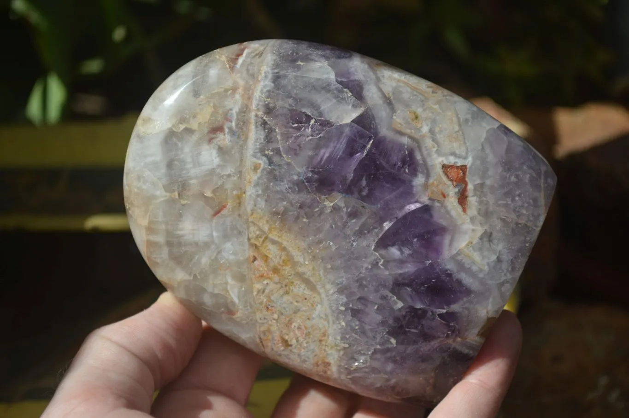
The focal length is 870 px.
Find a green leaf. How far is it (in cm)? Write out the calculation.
Position in the image: (46, 101)
Endpoints: (38, 125), (56, 74)
Span in pixels = sqrt((56 - 38)^2 + (125 - 74)^2) = 54 px
True span: about 4.0 cm
Distance = focal length * true span / span in pixels = 870 * 4.0 / 54 = 64.4 cm
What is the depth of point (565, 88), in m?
0.805
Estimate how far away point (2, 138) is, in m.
0.597
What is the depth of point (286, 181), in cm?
41.0
